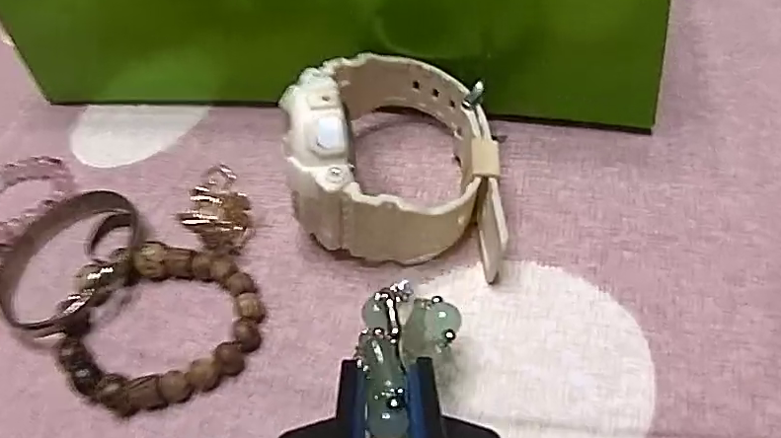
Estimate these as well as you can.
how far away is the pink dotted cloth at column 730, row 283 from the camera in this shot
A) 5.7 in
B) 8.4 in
A
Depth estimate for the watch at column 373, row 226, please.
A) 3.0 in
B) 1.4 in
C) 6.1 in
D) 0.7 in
C
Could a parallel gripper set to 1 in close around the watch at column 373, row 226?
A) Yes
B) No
B
